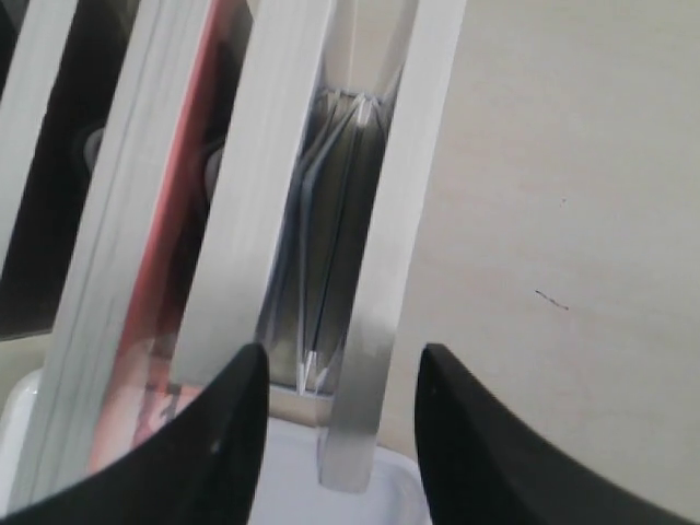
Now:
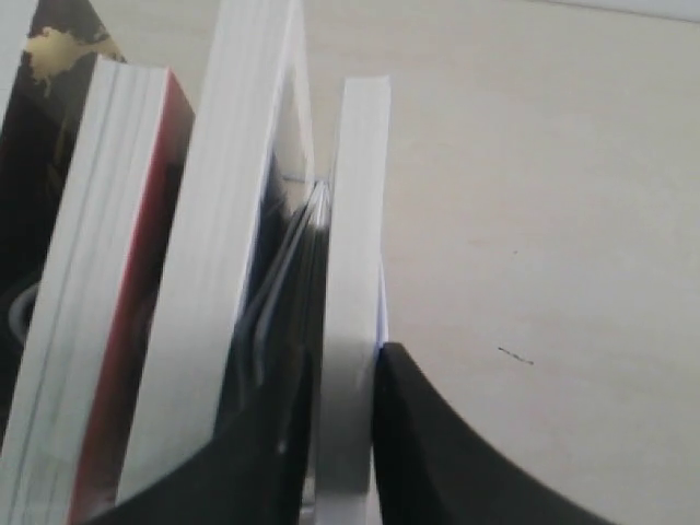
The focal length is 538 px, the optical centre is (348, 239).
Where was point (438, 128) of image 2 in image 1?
[500, 68]
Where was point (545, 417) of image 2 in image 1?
[572, 360]
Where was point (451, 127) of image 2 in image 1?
[514, 68]
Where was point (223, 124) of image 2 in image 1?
[323, 15]
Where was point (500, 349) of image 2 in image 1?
[536, 292]
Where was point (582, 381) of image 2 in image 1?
[613, 330]
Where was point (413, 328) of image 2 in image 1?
[454, 263]
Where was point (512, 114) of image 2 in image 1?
[578, 60]
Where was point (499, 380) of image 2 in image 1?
[531, 320]
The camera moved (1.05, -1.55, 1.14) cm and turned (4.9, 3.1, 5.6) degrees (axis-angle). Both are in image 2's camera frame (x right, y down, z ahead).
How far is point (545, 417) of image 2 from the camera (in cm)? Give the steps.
In image 1: (572, 360)
Lens distortion: small
Without the rotation = (572, 360) rotated by (-4.9, -3.1, -5.6) degrees = (556, 385)
Disparity in y = 385 − 417 = -32 px
Pixels from centre = 385 − 239 = 146 px
Depth = (focal length × move down − pixels from centre × move ahead) / disparity = (538 × (-1.55) − 146 × 1.14) / (-32) = (-833.9 − 166.44) / (-32) = -1000.34 / (-32) = 31.3 cm
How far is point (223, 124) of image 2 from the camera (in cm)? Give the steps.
In image 1: (323, 15)
Lens distortion: small
Without the rotation = (323, 15) rotated by (-4.9, -3.1, -5.6) degrees = (276, 71)
Disparity in x = 276 − 223 = 53 px
Pixels from centre = 276 − 348 = -72 px
Depth = (focal length × move right − pixels from centre × move ahead) / disparity = (538 × 1.05 − (-72) × 1.14) / 53 = (564.9 − (-82.08)) / 53 = 646.98 / 53 = 12.2 cm
